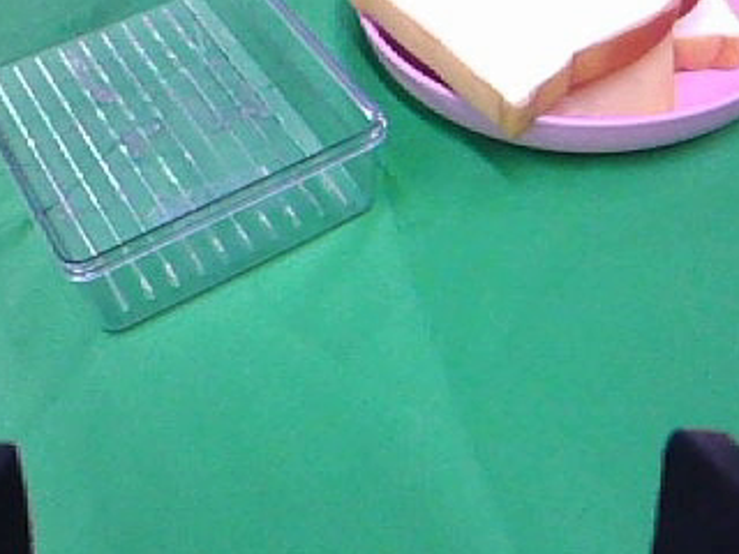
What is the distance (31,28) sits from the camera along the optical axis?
532 mm

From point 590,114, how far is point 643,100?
2.4 centimetres

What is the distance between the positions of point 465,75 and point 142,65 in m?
0.167

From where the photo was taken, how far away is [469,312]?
0.435m

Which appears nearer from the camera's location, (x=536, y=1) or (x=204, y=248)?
(x=204, y=248)

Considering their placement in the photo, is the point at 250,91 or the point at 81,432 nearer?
the point at 81,432

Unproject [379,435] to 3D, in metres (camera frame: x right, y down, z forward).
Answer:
(0.004, 0.056, 0.405)

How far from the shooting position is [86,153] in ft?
1.630

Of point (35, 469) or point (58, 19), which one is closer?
point (35, 469)

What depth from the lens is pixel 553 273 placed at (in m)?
0.445

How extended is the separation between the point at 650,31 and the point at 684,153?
0.174 ft

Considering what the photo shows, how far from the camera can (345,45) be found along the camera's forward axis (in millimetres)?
531

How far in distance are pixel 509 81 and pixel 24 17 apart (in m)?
0.237

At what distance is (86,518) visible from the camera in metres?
0.391

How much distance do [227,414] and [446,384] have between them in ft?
0.263

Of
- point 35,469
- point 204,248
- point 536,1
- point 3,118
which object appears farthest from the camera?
point 3,118

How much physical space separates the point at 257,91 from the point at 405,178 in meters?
0.088

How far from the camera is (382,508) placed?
38.8 cm

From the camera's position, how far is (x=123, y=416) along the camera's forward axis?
415mm

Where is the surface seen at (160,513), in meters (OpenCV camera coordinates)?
(-0.071, 0.080, 0.391)

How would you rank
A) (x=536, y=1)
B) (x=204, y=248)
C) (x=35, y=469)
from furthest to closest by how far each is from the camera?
(x=536, y=1) → (x=204, y=248) → (x=35, y=469)

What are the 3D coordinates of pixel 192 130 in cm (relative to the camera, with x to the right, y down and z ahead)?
(-7.9, -6.5, 50.2)

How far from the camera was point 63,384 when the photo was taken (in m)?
0.424
